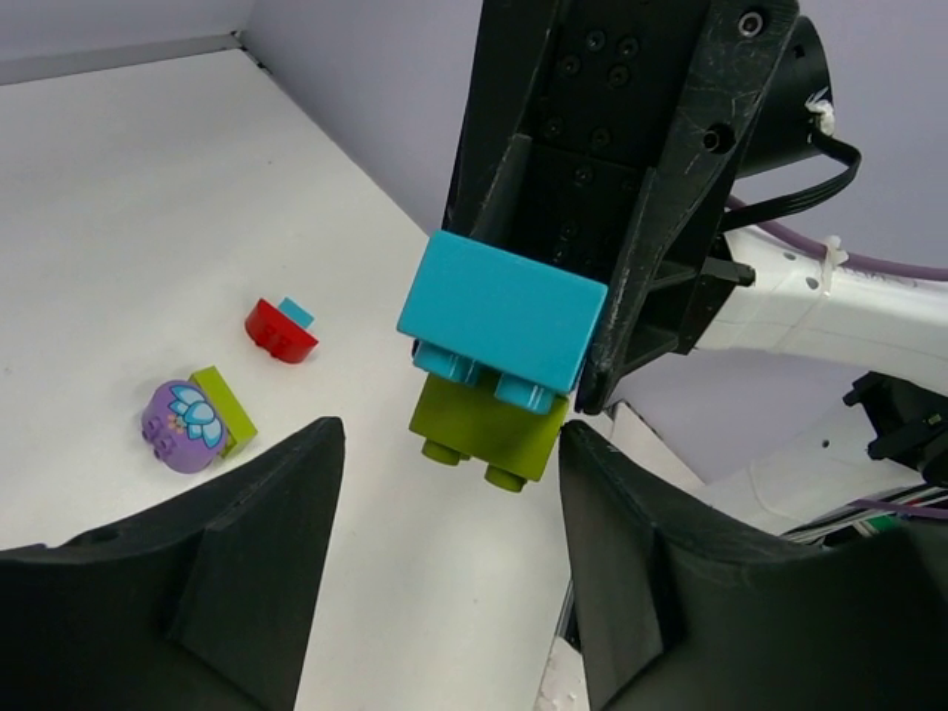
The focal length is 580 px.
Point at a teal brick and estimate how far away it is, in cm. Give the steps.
Position in the image: (505, 314)
Endpoints: (410, 291), (584, 354)
Apparent size = √((584 - 410)² + (354 - 291)²) = 185 px
Actual size ≈ 3.0 cm
Depth = focal length · actual size / apparent size = 580 · 3.0 / 185 = 9.4 cm
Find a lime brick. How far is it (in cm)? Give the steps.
Position in the image: (489, 430)
Endpoints: (419, 397), (551, 450)
Apparent size = √((551 - 419)² + (450 - 397)²) = 142 px
Actual size ≈ 3.0 cm
Depth = focal length · actual size / apparent size = 580 · 3.0 / 142 = 12.3 cm
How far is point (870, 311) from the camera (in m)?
0.301
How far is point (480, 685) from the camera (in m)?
0.478
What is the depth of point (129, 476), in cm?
39.3
